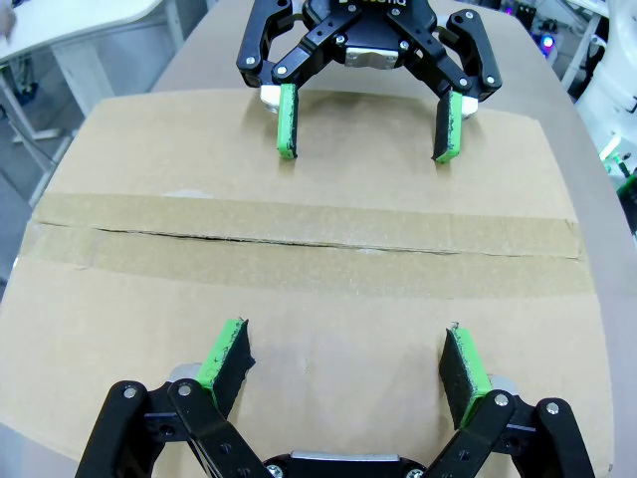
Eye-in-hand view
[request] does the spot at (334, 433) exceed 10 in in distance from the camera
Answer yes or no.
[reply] No.
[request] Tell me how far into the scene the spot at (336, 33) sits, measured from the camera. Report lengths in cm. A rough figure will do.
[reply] 20
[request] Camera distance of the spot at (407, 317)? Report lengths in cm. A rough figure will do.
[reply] 17
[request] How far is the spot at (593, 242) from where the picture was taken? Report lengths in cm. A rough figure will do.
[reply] 29
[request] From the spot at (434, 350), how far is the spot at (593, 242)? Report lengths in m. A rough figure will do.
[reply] 0.26
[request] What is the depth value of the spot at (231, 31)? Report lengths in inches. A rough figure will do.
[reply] 19
